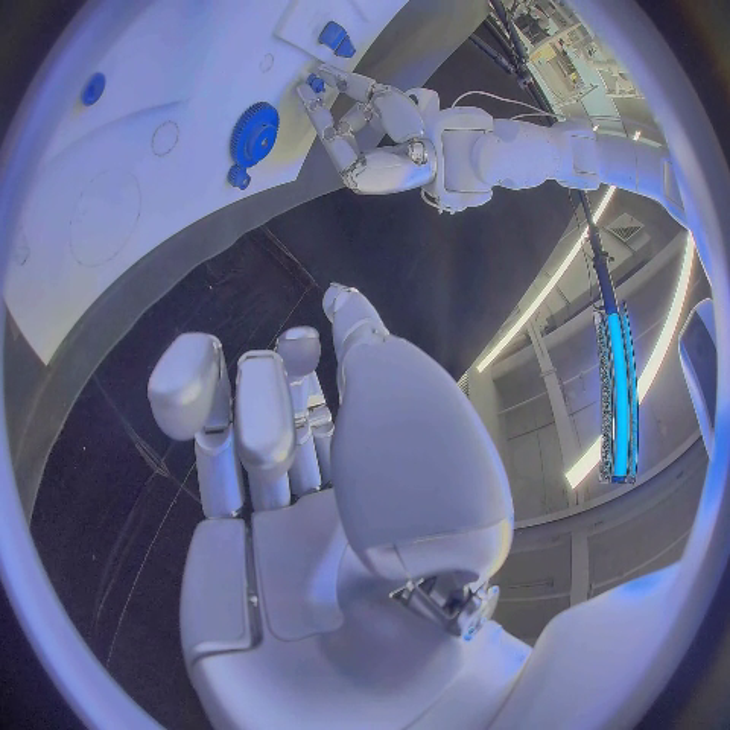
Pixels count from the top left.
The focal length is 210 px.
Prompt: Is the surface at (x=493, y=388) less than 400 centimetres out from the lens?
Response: yes

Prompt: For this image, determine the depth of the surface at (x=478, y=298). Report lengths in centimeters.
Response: 86.9 centimetres

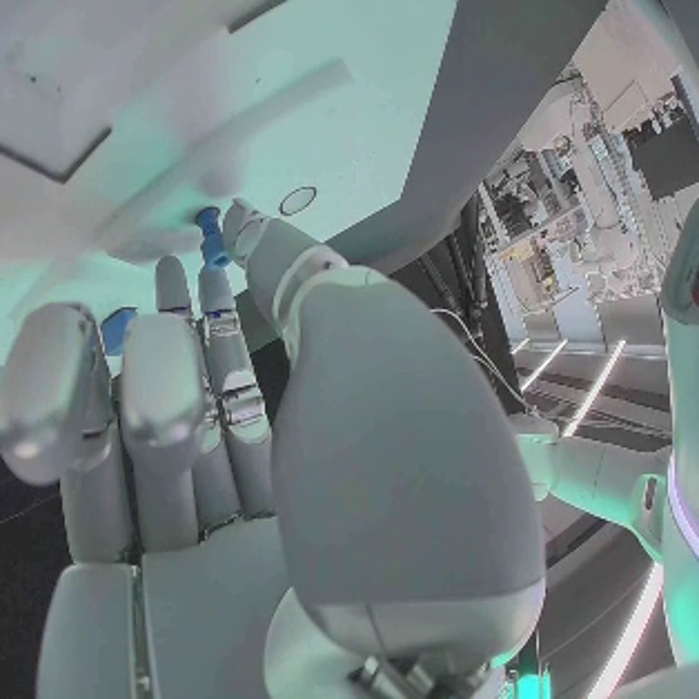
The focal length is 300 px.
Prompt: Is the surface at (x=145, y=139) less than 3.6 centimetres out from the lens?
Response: no

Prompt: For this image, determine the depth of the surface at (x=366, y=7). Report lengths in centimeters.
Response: 6.9 centimetres

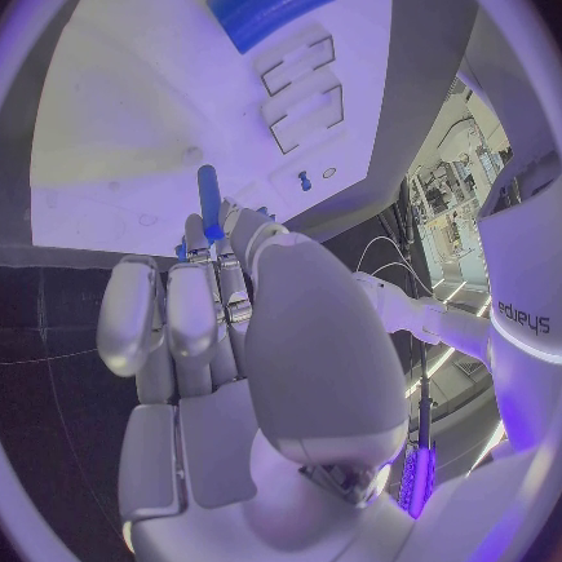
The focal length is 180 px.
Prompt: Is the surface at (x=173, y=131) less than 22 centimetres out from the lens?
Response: yes

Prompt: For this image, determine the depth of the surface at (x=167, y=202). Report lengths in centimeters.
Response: 16.6 centimetres

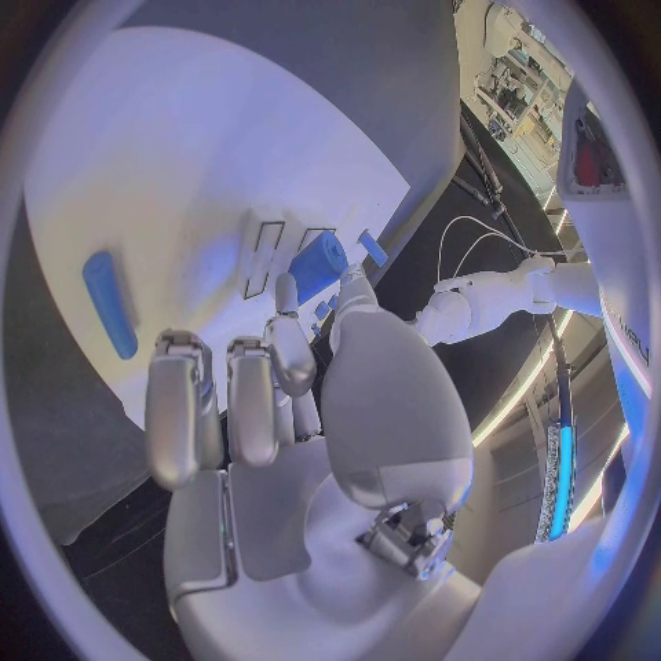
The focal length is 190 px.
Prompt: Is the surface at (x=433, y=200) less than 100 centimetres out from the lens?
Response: yes

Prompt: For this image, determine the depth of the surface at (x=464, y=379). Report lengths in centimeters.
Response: 76.5 centimetres

